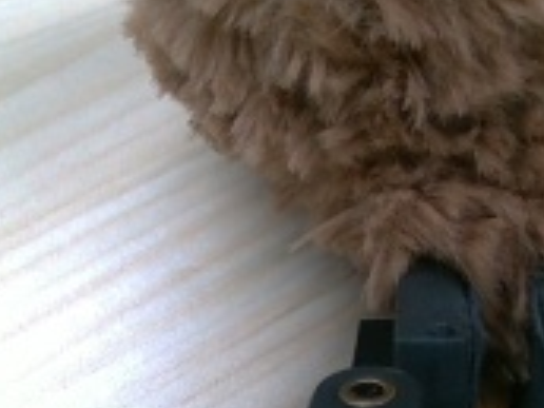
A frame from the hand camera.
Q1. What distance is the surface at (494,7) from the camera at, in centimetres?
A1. 7.4

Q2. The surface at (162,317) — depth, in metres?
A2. 0.133

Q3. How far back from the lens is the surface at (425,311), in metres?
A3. 0.078

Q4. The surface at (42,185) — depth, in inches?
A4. 6.1

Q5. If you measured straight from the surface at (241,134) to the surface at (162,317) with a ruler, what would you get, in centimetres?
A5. 5.2

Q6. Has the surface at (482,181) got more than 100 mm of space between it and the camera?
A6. no

